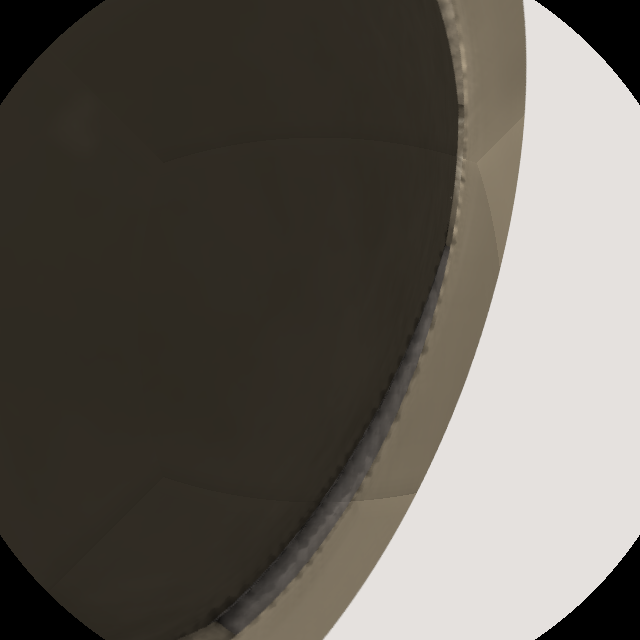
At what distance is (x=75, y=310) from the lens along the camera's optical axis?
0.049 meters

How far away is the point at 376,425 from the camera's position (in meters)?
1.101

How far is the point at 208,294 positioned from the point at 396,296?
1.587 feet

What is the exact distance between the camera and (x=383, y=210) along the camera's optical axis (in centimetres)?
27.9

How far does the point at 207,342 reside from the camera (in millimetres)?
112

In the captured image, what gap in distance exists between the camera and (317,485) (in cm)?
50.9

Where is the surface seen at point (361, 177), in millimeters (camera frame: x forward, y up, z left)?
(198, 142, -41)

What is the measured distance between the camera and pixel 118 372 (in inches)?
2.75

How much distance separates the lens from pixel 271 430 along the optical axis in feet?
0.661

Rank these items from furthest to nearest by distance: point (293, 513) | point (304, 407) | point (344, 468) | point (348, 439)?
point (344, 468), point (348, 439), point (293, 513), point (304, 407)

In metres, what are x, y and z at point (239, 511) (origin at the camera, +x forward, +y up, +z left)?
(0.192, -0.220, 0.093)

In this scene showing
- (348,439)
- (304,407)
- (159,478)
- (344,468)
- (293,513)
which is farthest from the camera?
(344,468)

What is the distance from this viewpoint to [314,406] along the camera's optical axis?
11.01 inches

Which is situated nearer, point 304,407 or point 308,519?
point 304,407

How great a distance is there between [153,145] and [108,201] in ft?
0.088

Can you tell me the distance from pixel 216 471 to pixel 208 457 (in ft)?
0.079

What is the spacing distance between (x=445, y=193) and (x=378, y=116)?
1.506 metres

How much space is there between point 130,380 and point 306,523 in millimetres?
992

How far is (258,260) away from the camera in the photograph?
0.415ft

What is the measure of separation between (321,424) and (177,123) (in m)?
0.371

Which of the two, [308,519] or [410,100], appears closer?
[410,100]

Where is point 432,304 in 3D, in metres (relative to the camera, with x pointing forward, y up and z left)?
(2.046, 0.149, -1.078)

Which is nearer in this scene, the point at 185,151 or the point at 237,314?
the point at 185,151
